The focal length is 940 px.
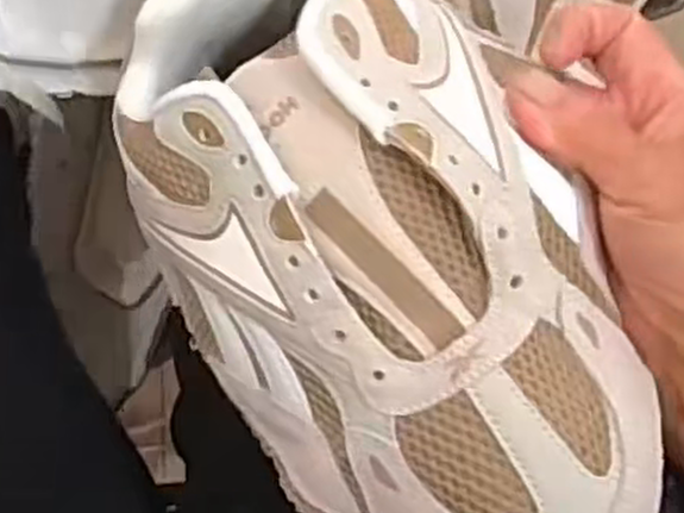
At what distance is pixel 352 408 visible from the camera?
0.945 ft

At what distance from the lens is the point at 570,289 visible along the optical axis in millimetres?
300

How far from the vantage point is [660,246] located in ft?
0.967

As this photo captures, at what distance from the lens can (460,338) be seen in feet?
0.933

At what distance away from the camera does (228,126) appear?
0.939ft

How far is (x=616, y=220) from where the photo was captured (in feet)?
0.988

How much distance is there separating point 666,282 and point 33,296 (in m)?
0.288

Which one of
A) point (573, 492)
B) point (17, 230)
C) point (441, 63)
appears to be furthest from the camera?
point (17, 230)

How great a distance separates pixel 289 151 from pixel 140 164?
0.059 m

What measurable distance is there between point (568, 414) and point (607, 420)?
14 millimetres

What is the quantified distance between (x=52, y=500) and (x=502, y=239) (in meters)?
0.272

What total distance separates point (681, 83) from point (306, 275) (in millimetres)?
142

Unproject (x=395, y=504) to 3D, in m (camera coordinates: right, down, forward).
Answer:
(0.016, 0.075, 0.291)

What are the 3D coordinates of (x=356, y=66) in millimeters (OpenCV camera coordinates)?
(4, -59, 287)

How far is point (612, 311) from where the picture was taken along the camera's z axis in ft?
1.013

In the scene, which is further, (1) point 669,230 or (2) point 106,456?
(2) point 106,456

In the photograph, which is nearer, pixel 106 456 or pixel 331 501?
pixel 331 501

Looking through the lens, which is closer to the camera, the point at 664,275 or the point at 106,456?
the point at 664,275

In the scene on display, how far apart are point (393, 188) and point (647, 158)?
0.077 metres

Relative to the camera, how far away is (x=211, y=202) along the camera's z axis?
0.983 feet

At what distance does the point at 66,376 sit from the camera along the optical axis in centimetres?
45.4

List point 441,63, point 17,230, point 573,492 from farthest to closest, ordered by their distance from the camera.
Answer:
point 17,230, point 441,63, point 573,492

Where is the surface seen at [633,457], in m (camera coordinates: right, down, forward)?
(0.086, 0.060, 0.288)
